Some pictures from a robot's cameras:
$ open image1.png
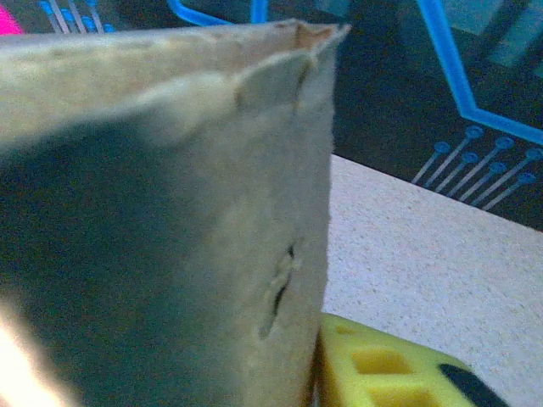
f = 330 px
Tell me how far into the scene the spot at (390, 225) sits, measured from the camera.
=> The spot at (390, 225) has a depth from the camera of 46.8 centimeters.
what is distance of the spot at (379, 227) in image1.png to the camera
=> The depth at the spot at (379, 227) in image1.png is 46.4 centimeters.
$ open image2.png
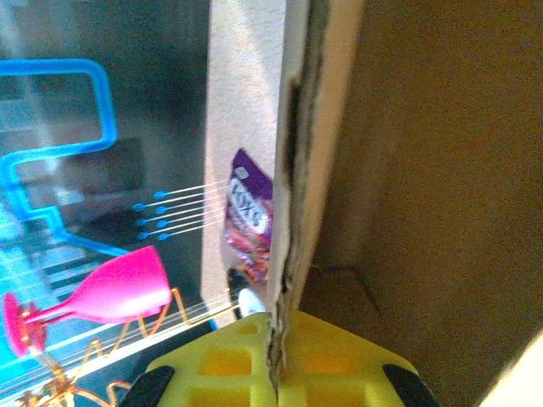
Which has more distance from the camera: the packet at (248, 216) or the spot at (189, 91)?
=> Of the spot at (189, 91) and the packet at (248, 216), the camera is farther from the spot at (189, 91).
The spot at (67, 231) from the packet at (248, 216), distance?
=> From the spot at (67, 231) to the packet at (248, 216) it is 33.7 centimeters.
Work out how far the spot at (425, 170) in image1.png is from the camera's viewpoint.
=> The z-distance from the camera to the spot at (425, 170) in image1.png is 47.4 centimeters.
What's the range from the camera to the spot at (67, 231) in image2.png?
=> The spot at (67, 231) in image2.png lies at roughly 54.7 centimeters from the camera.
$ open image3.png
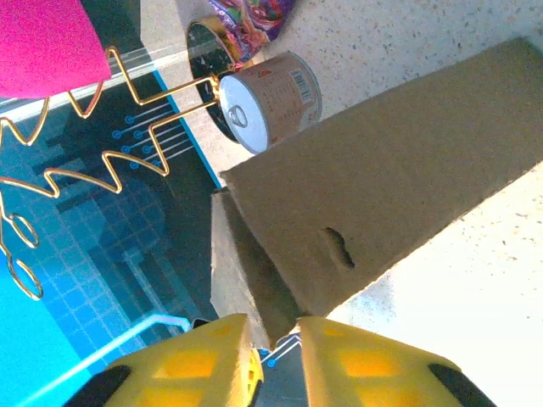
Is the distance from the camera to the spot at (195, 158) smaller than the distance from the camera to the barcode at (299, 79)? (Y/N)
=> N
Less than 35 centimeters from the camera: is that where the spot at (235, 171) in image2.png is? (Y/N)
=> N
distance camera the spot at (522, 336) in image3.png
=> Seen from the camera, the spot at (522, 336) in image3.png lies at a depth of 23.8 centimeters.
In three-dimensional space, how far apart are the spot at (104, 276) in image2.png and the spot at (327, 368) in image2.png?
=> A string stretched from the spot at (104, 276) in image2.png to the spot at (327, 368) in image2.png would measure 40.8 centimeters.
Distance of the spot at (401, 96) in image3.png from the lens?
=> Looking through the camera, the spot at (401, 96) in image3.png is about 12.3 centimeters away.
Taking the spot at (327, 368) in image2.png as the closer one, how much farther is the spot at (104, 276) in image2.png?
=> From the camera, the spot at (104, 276) in image2.png is more distant than the spot at (327, 368) in image2.png by 34.0 centimeters.
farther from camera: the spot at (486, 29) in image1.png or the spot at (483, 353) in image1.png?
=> Comparing how far the spot at (486, 29) in image1.png and the spot at (483, 353) in image1.png are from the camera, the farther is the spot at (483, 353) in image1.png.
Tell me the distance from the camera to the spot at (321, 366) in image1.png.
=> The spot at (321, 366) in image1.png is at a depth of 7.2 centimeters.
